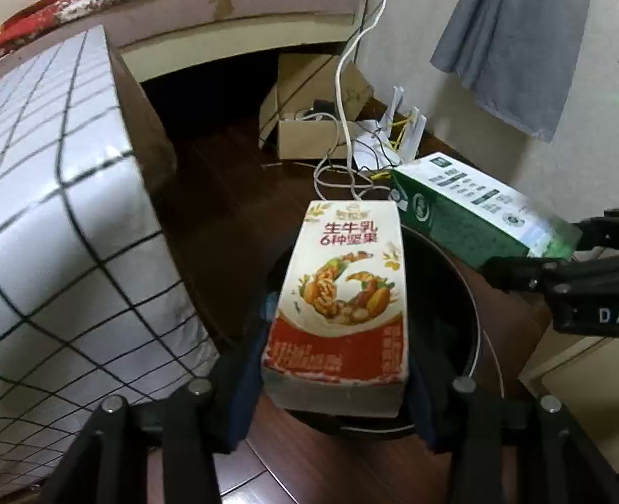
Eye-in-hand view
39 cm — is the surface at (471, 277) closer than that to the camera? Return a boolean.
false
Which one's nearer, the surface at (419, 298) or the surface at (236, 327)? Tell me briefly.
Should be the surface at (419, 298).
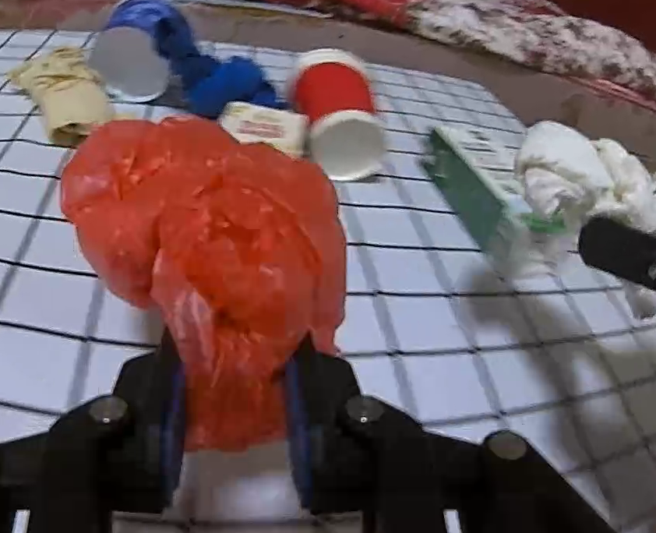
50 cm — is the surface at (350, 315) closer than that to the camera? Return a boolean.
true
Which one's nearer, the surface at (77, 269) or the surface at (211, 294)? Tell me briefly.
Should be the surface at (211, 294).
